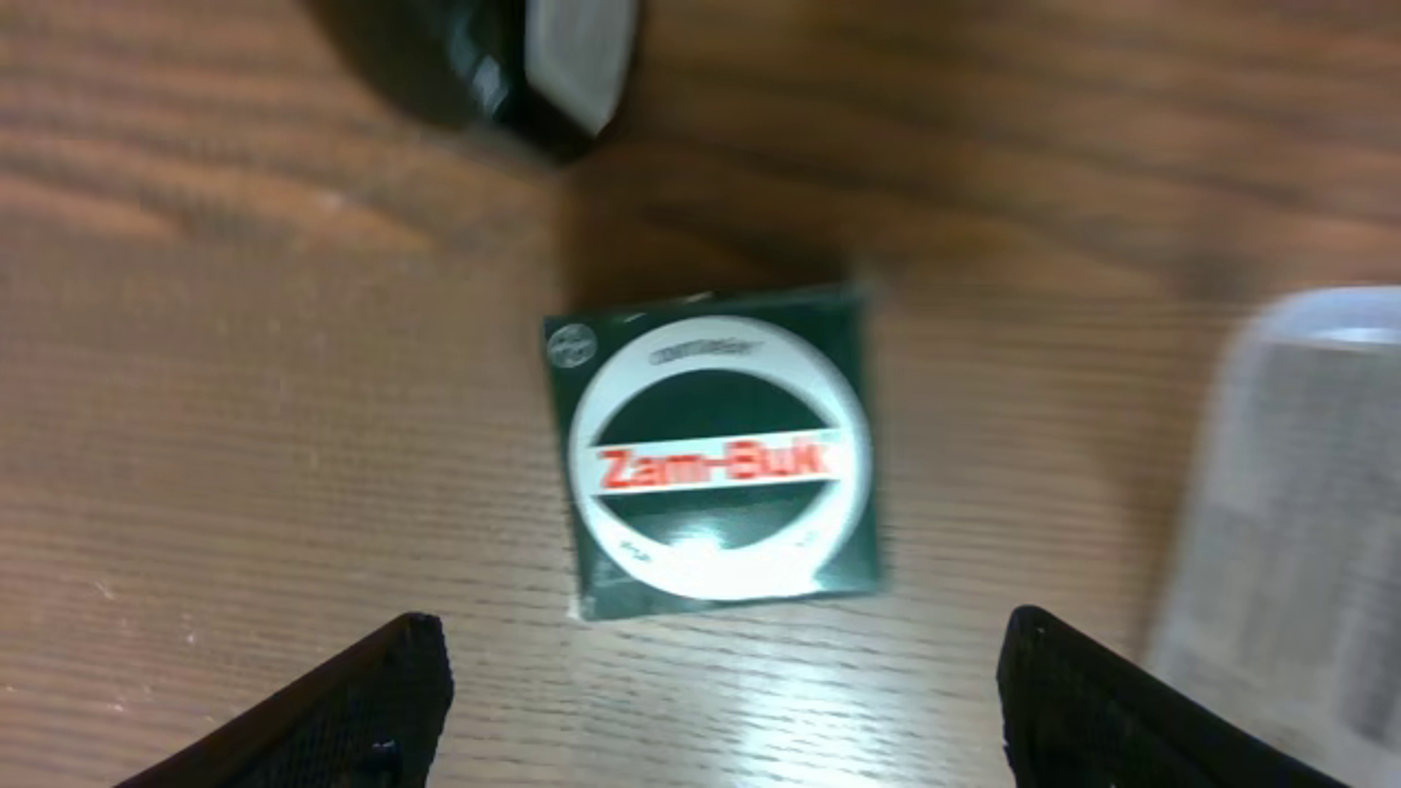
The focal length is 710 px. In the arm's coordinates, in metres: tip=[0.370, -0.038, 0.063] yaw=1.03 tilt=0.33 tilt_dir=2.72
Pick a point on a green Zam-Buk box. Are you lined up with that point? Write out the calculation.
Green Zam-Buk box: pixel (708, 386)
Spot straight below the gripper: (710, 533)
Gap right in the image ≈ -0.001 m
Gap up in the image ≈ 0.029 m
Image right, in the arm's axes = (cos(yaw), sin(yaw)) = (cos(1.03), sin(1.03)) = (0.515, 0.857)
Image up, in the arm's axes = (-sin(yaw), cos(yaw)) = (-0.857, 0.515)
Move = gap right * image right + gap up * image up = -0.001 * (0.515, 0.857) + 0.029 * (-0.857, 0.515) = (-0.025, 0.014) m
Target = tip + move = (0.370, -0.038) + (-0.025, 0.014) = (0.345, -0.024) m
Distance to move = sqrt((-0.025)^2 + 0.014^2) = 0.029 m
Lined up (within 0.02 m)? 0.029 >= 0.02, so no
